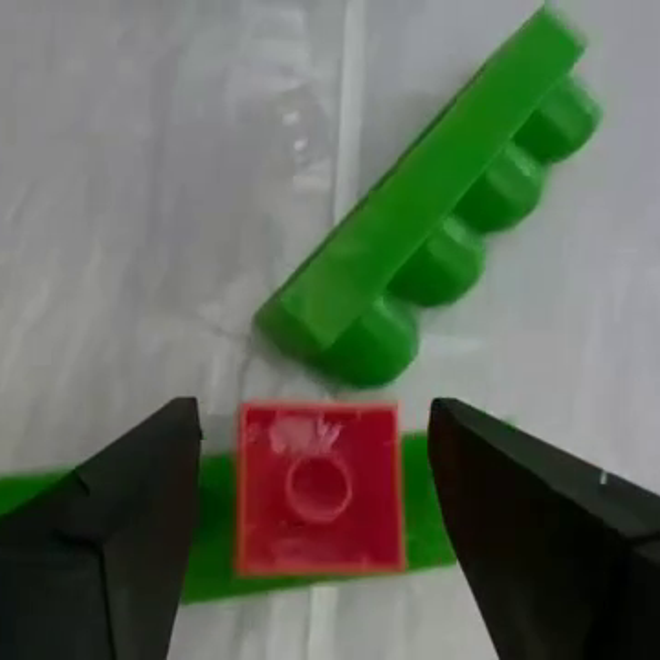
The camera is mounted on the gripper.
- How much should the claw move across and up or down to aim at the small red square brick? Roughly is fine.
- Approximately 0 centimeters to the right and 1 centimeter down.
